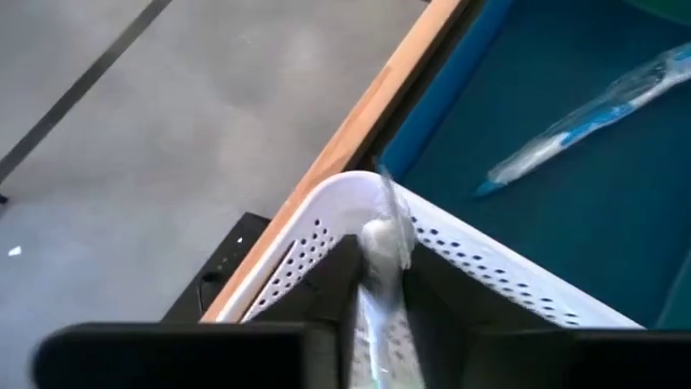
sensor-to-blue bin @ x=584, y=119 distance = 8.7 in.
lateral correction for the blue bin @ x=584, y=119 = Right.
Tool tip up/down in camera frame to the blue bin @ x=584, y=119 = Up.
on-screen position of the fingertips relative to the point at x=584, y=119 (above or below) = Below.
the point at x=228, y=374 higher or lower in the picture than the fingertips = Lower.
